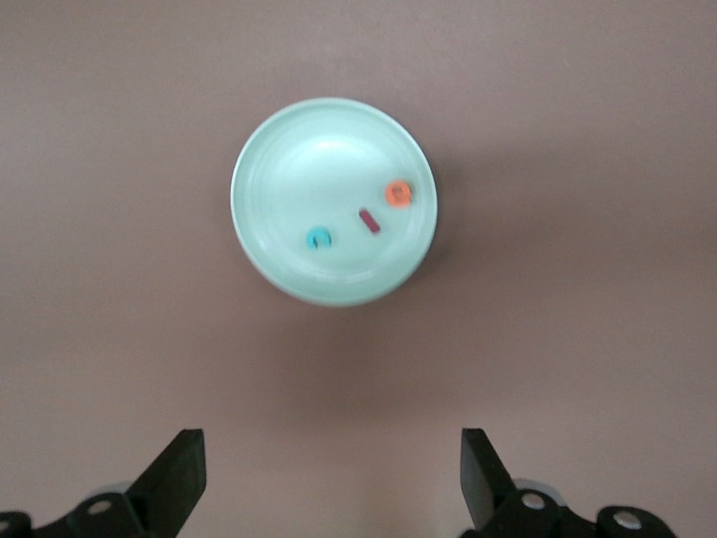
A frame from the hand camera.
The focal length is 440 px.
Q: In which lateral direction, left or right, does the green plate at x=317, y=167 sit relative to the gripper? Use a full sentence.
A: To bring the tool in line with the green plate at x=317, y=167, nudge it left.
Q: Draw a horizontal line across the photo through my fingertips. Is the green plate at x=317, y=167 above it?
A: Yes.
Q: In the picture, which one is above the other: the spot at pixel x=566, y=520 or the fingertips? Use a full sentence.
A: The fingertips appear above the spot at pixel x=566, y=520 in the picture.
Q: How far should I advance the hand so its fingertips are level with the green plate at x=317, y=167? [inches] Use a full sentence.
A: Looking down the gripper's axis, the fingertips are behind the green plate at x=317, y=167 by 10.4 in.
